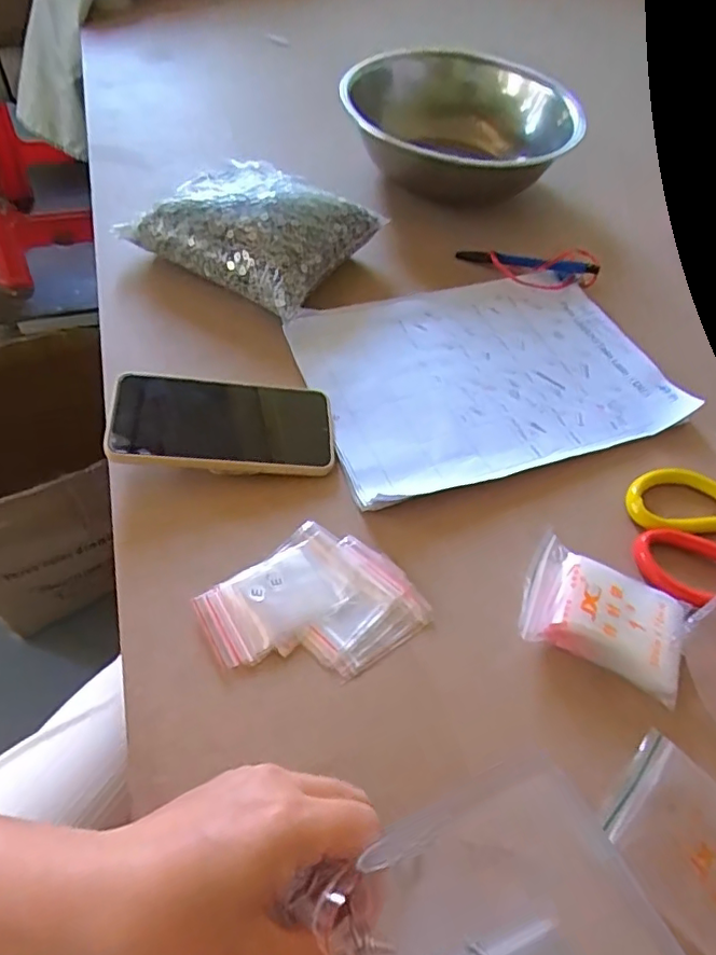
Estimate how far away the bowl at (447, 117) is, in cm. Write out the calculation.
Edges: (346, 112), (584, 112)
Actual size across the view ≈ 27.1 cm
Size in pixels = 584 - 346 = 238 px
Focal length ≈ 600 px
Distance = focal length · actual size / size in pixels = 600 · 27.1 / 238 = 68.3 cm
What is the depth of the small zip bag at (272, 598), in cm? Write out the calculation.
Edges: (210, 647), (345, 577)
Actual size across the view ≈ 9.7 cm
Size in pixels = √((345 - 210)² + (647 - 577)²) = 152 px
Distance = focal length · actual size / size in pixels = 600 · 9.7 / 152 = 38.3 cm
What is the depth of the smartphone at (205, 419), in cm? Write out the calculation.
Edges: (108, 416), (333, 436)
Actual size across the view ≈ 16.5 cm
Size in pixels = √((333 - 108)² + (436 - 416)²) = 226 px
Distance = focal length · actual size / size in pixels = 600 · 16.5 / 226 = 43.8 cm
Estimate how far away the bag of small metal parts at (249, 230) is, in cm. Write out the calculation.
Edges: (114, 230), (382, 220)
Actual size across the view ≈ 25.1 cm
Size in pixels = √((382 - 114)² + (230 - 220)²) = 268 px
Distance = focal length · actual size / size in pixels = 600 · 25.1 / 268 = 56.2 cm
